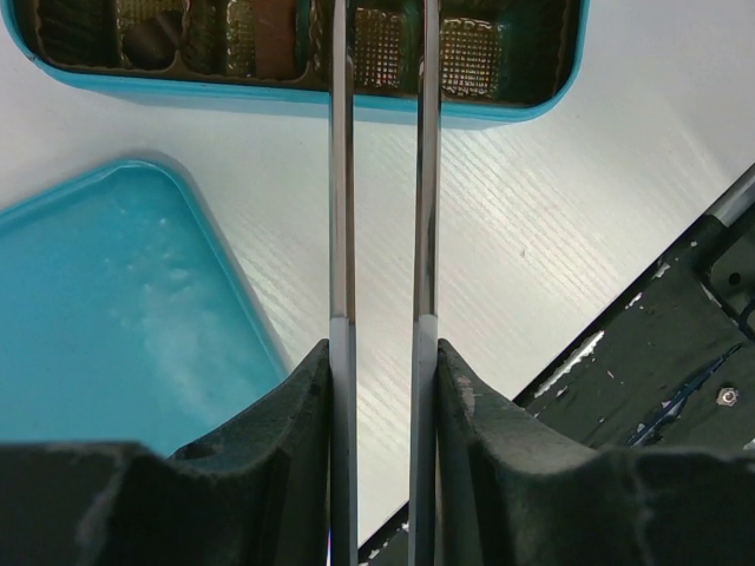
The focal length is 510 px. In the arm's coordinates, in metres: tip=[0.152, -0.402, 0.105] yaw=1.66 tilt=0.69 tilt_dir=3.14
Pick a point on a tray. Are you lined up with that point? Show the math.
Tray: pixel (76, 333)
Where the gripper would land, going straight down: (371, 284)
Error right in the picture ≈ -0.136 m
Error up in the picture ≈ -0.019 m
Picture right, in the arm's axes = (cos(yaw), sin(yaw)) = (cos(1.66), sin(1.66)) = (-0.089, 0.996)
Picture up, in the arm's axes = (-sin(yaw), cos(yaw)) = (-0.996, -0.089)
Move = error right × picture right + error up × picture up = -0.136 × (-0.089, 0.996) + (-0.019) × (-0.996, -0.089) = (0.031, -0.134) m
Target = tip + move = (0.152, -0.402) + (0.031, -0.134) = (0.183, -0.536) m
Length of the move = √(0.031² + (-0.134)²) = 0.138 m
Lined up (within 0.02 m)? 0.138 ≥ 0.02, so no
